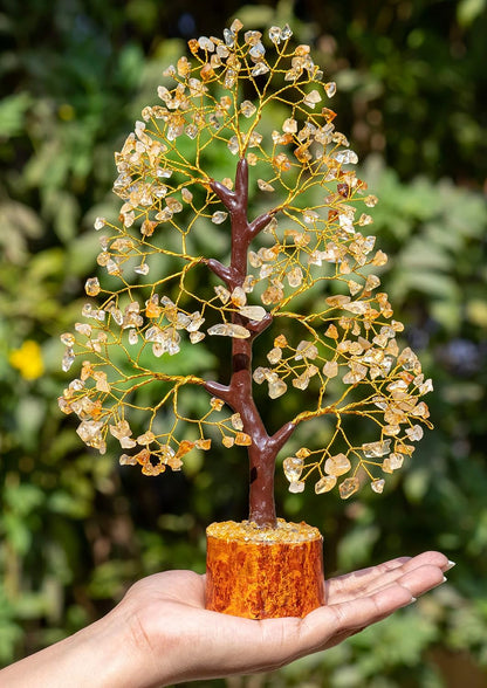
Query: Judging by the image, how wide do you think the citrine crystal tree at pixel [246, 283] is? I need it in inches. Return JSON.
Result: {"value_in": 5.8}
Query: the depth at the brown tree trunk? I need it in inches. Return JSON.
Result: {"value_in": 24.9}
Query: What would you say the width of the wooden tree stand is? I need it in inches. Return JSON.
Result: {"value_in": 2.2}
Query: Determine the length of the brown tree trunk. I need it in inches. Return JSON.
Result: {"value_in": 7.0}
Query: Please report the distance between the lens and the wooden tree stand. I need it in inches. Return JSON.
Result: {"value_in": 23.9}
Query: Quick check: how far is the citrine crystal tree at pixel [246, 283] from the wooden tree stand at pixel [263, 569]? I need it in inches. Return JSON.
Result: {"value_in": 5.3}
